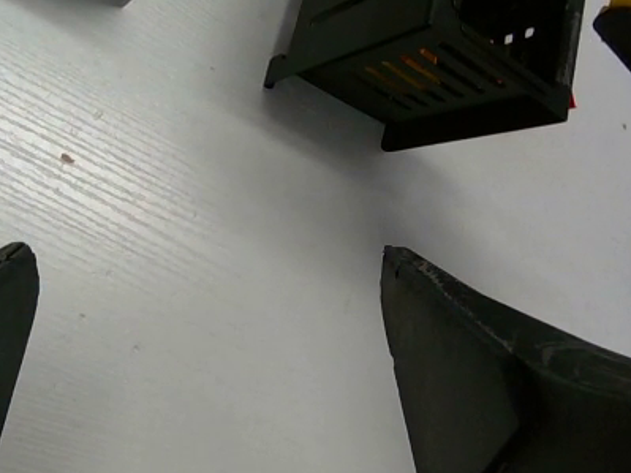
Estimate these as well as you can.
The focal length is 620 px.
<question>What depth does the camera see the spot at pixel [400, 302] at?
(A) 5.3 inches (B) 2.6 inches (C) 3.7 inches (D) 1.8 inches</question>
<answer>(A)</answer>
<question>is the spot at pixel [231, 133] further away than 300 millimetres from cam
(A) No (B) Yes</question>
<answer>(B)</answer>
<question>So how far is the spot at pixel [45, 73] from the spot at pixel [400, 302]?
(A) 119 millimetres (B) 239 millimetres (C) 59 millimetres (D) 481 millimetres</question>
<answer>(B)</answer>
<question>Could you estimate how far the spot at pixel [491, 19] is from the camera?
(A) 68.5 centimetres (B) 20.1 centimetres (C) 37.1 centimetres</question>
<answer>(C)</answer>
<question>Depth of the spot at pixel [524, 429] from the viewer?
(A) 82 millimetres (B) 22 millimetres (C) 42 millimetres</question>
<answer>(A)</answer>
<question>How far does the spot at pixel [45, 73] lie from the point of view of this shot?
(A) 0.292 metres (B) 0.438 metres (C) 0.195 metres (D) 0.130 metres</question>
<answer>(A)</answer>
